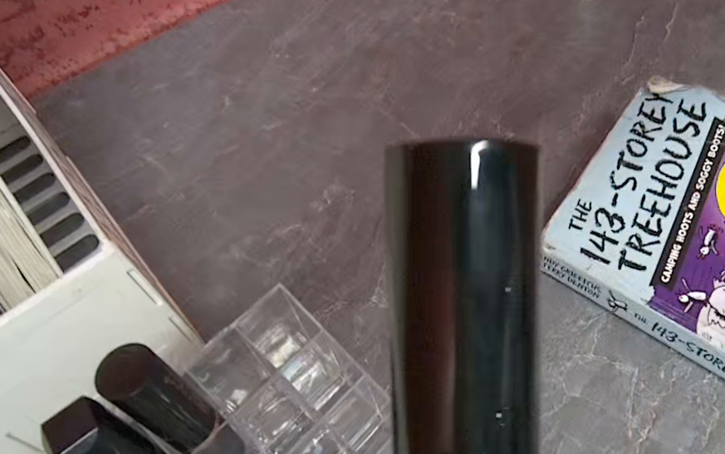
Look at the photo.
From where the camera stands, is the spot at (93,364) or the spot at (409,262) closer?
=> spot at (409,262)
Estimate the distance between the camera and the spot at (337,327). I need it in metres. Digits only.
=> 0.316
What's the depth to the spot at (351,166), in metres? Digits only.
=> 0.390
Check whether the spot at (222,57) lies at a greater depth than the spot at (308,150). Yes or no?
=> yes
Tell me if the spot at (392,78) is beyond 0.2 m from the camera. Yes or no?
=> yes
